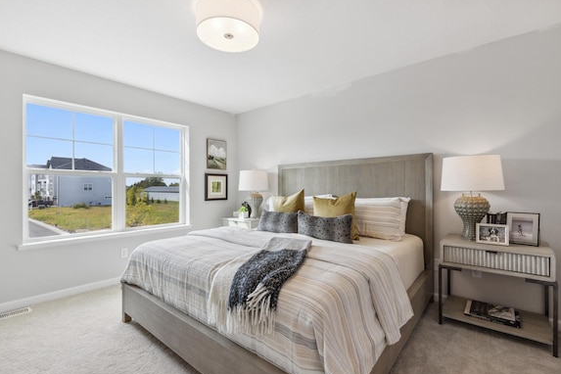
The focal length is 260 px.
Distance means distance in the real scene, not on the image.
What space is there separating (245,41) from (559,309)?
3256 mm

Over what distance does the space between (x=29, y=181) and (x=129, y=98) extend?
143cm

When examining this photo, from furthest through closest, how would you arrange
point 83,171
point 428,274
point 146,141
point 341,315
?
1. point 146,141
2. point 83,171
3. point 428,274
4. point 341,315

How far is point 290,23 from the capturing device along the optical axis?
2124mm

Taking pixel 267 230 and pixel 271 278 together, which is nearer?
pixel 271 278

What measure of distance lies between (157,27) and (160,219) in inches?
101

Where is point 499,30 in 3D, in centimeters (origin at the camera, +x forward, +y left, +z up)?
(218, -187, 133)

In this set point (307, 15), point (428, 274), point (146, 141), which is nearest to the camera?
point (307, 15)

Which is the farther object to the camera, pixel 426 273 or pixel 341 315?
pixel 426 273

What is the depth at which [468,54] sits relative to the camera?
2472 millimetres

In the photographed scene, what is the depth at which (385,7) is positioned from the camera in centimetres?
191

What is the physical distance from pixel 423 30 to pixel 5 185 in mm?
4133

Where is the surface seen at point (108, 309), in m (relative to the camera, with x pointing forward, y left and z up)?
(2.62, 1.69, -1.21)

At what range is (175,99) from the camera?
3.94 m

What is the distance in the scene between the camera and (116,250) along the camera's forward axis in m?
3.36

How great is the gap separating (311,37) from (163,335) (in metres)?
2.66

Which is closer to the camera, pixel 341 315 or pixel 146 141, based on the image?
pixel 341 315

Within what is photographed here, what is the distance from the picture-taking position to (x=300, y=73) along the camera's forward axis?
3057 millimetres

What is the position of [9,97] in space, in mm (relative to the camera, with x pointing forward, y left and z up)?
(2676, 2661, 880)

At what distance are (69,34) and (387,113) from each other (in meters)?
3.15

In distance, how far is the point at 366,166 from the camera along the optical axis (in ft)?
10.1

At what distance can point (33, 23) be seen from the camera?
2189 millimetres

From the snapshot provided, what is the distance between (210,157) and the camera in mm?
4357
